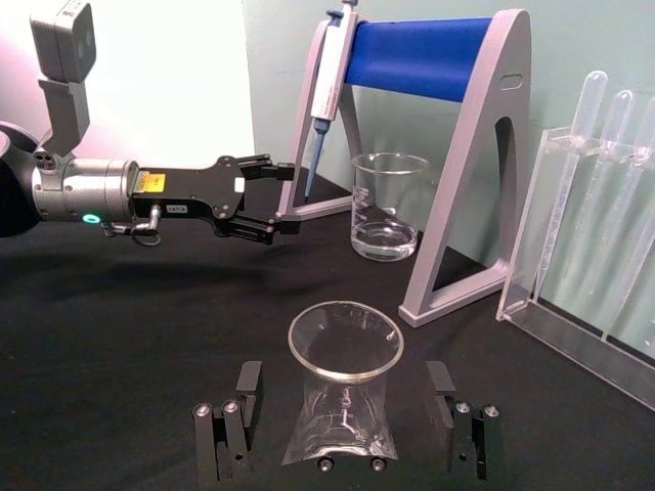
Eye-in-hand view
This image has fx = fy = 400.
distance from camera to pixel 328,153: 75 cm
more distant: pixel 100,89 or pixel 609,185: pixel 100,89
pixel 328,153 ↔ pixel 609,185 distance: 49 cm
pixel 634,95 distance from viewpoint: 27 cm
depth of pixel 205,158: 101 cm
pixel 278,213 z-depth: 59 cm
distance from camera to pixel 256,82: 95 cm
